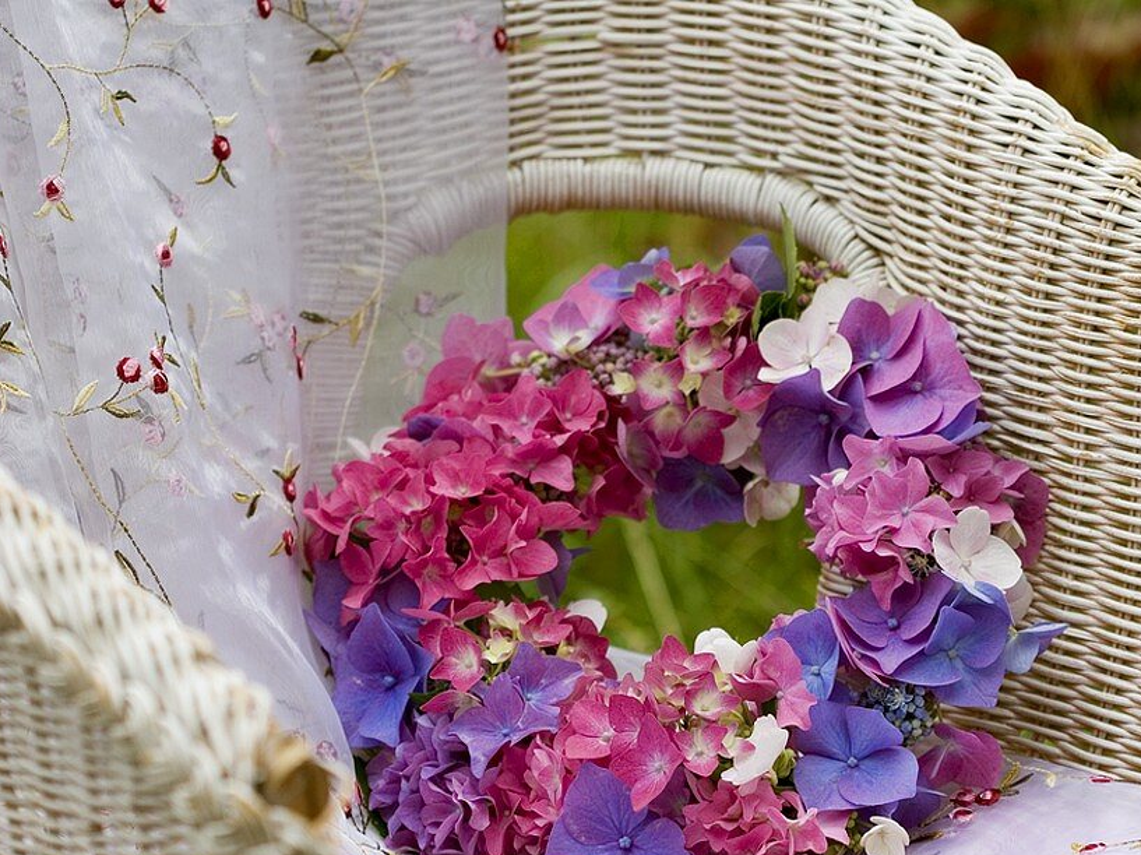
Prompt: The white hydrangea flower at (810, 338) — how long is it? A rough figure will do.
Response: 5 cm

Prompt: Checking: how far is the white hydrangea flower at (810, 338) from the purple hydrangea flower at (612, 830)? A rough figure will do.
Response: 22 cm

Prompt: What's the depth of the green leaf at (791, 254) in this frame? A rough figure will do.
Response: 102 cm

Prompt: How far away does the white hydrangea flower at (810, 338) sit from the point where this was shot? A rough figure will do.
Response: 99 cm

